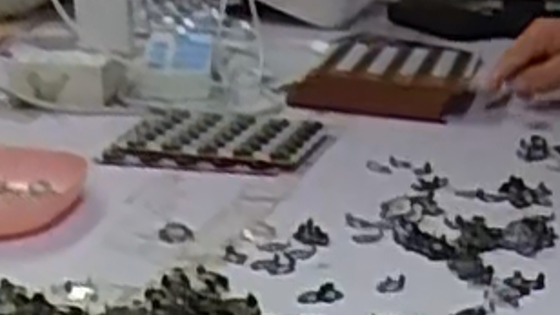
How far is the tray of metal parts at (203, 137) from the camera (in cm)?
94.5
